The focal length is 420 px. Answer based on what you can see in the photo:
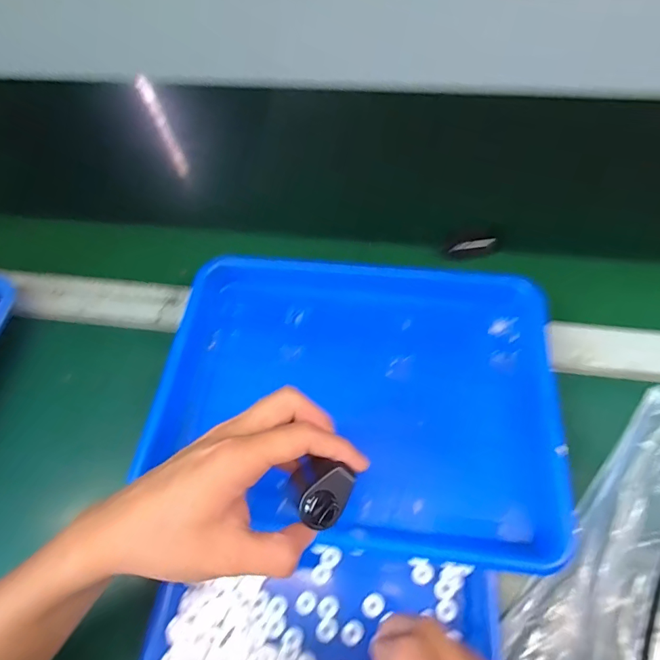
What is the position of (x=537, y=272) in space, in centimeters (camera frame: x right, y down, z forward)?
(25.2, -7.0, 51.2)

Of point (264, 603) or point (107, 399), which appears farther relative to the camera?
point (107, 399)

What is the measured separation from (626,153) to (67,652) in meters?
0.673

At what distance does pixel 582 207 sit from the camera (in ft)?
1.563

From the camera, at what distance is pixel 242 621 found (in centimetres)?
32.0

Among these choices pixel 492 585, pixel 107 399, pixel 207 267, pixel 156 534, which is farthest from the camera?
pixel 107 399

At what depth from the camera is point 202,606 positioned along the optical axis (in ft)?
1.048

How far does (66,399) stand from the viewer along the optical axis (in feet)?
1.486

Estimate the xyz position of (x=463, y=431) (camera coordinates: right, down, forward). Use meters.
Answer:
(0.113, 0.086, 0.357)

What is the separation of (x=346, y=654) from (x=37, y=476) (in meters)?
0.368

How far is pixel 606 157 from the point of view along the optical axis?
451mm

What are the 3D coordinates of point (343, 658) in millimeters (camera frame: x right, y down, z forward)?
(10, 241, 309)

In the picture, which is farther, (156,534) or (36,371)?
(36,371)

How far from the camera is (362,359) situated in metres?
0.390

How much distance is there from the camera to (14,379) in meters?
0.427

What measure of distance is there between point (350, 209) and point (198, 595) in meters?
0.849

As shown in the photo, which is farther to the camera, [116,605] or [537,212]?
[537,212]

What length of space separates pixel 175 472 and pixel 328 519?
8.8 centimetres

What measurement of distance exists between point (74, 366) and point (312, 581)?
326 millimetres

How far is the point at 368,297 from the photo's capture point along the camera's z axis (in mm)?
417

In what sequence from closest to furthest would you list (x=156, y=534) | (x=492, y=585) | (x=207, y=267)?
1. (x=156, y=534)
2. (x=492, y=585)
3. (x=207, y=267)

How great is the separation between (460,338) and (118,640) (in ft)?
1.247

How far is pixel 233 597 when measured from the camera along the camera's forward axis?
12.88 inches
